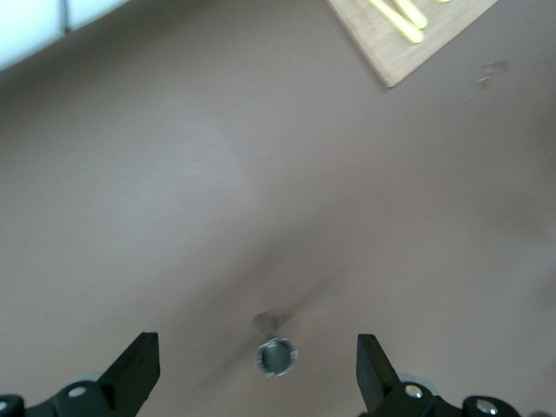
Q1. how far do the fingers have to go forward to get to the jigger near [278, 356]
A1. 35.8 cm

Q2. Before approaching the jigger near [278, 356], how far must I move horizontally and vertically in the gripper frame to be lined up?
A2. 0.6 cm right; 20.2 cm down

